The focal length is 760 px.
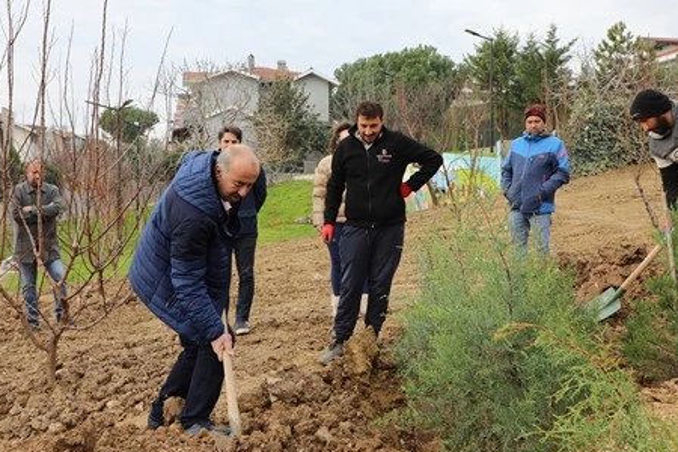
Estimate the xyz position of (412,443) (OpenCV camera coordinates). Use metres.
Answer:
(0.38, 1.14, 3.98)

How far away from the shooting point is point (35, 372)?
5812 mm

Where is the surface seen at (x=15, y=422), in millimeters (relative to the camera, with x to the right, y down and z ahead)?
(-1991, 1211, 4671)

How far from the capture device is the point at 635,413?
2.17 metres

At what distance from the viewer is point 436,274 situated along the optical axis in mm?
4137

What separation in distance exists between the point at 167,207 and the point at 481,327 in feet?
5.34

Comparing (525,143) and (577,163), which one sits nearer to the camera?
(525,143)

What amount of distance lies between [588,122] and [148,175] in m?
18.6

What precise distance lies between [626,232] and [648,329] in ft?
27.5

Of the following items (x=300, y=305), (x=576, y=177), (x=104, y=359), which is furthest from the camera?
(x=576, y=177)

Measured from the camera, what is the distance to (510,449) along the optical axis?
3.06 meters

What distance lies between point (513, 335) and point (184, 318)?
65.9 inches

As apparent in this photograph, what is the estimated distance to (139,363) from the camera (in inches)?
232

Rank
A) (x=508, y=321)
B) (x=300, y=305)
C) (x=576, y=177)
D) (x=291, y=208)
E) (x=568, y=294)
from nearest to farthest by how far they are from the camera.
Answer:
(x=508, y=321), (x=568, y=294), (x=300, y=305), (x=576, y=177), (x=291, y=208)

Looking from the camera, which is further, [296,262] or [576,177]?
[576,177]

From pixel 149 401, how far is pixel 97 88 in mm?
2036

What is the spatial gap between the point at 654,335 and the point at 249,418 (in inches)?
88.8

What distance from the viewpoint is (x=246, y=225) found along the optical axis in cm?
599

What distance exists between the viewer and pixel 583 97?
22092 mm

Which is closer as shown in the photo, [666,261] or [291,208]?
[666,261]

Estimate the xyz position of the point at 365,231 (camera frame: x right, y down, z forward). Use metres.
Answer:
(0.17, 0.03, 4.94)

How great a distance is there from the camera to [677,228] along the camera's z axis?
4.15m

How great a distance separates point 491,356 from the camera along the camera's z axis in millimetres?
3160
